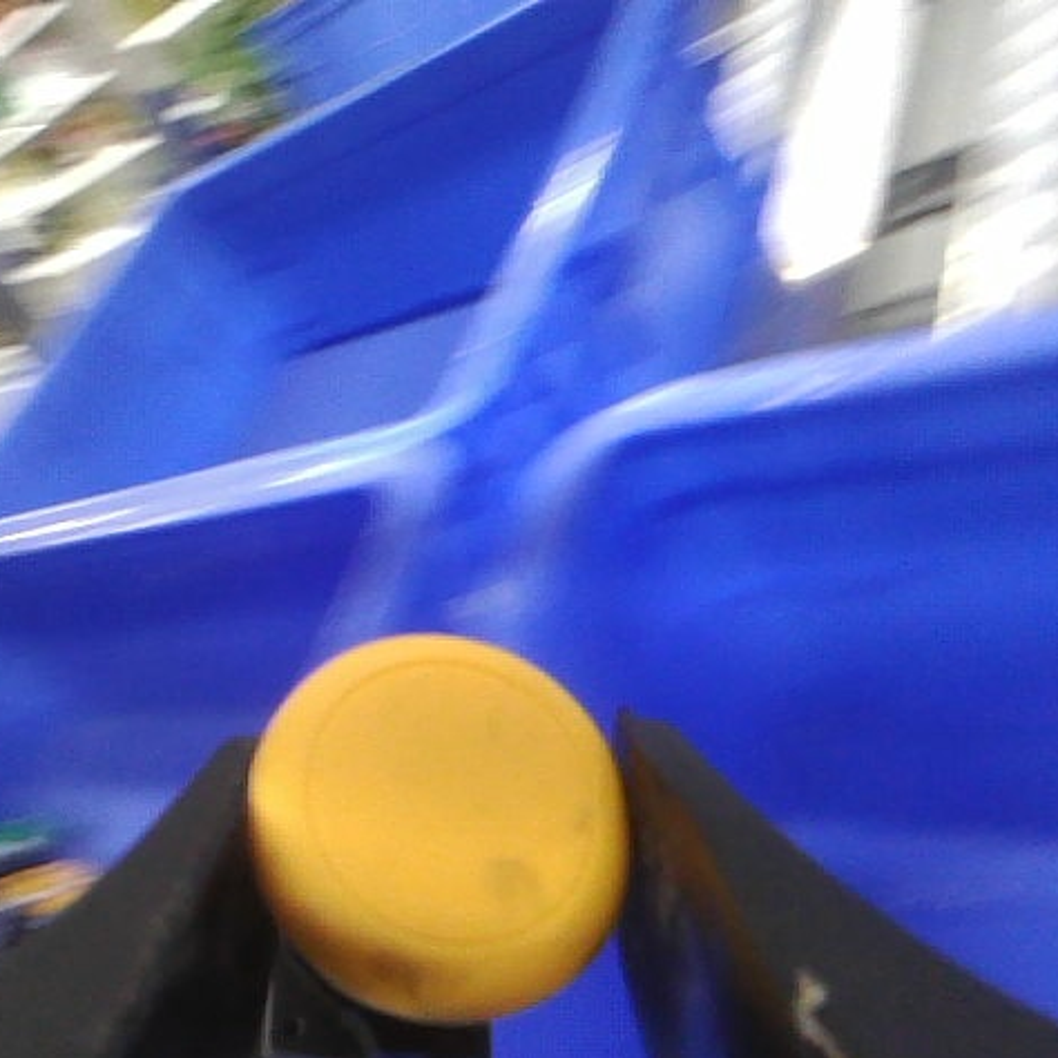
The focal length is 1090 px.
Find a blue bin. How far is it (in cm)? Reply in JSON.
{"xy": [353, 284], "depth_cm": 75.9}
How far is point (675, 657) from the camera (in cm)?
35.7
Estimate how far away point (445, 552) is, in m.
0.36
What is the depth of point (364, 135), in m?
0.65
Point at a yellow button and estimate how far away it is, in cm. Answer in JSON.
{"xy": [438, 797], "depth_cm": 9.8}
